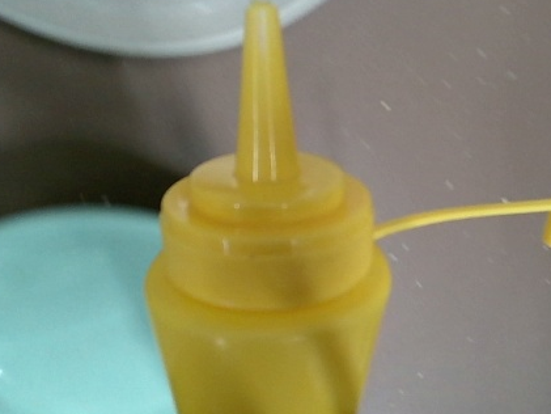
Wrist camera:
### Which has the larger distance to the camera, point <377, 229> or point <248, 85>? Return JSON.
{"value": "point <377, 229>"}

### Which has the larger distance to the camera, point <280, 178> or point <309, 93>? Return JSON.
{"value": "point <309, 93>"}

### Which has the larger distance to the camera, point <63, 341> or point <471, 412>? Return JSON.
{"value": "point <471, 412>"}

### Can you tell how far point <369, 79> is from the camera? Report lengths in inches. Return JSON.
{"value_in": 9.6}

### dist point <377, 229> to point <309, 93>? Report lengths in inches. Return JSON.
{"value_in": 3.7}

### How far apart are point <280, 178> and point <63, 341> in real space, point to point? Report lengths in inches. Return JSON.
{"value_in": 6.4}

